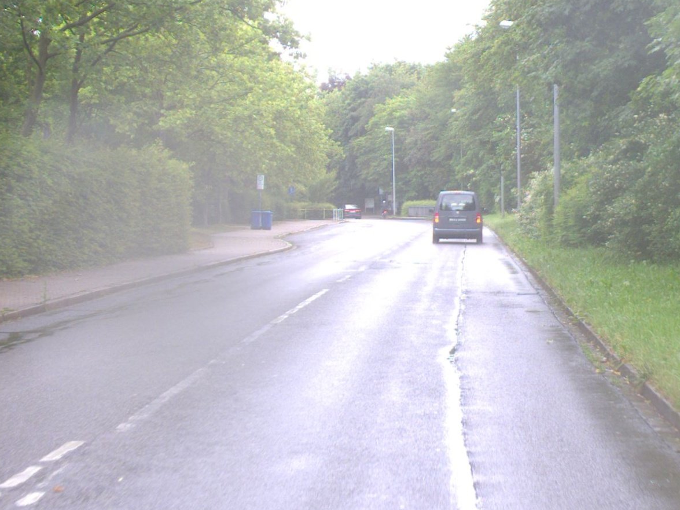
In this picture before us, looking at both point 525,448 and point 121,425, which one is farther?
point 121,425

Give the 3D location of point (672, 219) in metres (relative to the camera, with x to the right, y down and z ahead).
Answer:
(5.12, -0.55, 30.45)

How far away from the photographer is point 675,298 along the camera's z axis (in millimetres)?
20686

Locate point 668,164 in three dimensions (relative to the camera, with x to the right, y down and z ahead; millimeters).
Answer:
(4281, -1170, 25697)

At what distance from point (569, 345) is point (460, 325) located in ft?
8.62

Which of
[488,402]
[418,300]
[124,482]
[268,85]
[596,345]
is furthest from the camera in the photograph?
[268,85]

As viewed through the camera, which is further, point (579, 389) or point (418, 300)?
point (418, 300)

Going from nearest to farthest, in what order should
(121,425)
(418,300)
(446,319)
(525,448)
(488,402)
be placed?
1. (525,448)
2. (121,425)
3. (488,402)
4. (446,319)
5. (418,300)

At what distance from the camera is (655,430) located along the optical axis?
12963 mm

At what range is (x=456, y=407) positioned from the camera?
14.1 m

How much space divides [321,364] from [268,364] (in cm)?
51

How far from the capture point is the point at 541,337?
20.4 metres

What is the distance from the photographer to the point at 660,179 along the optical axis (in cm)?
2850

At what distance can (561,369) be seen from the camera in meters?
17.0

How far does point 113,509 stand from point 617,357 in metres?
9.20

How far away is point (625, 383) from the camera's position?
625 inches

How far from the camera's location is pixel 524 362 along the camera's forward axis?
17.8 meters

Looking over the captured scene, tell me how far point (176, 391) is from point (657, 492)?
5789mm

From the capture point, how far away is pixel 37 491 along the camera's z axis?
32.9 ft

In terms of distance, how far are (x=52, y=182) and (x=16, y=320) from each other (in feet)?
37.7

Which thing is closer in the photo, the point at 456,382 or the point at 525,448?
the point at 525,448

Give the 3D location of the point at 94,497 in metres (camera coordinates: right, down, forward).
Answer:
(-1.22, 1.19, 9.91)

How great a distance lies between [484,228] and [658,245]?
36330 millimetres
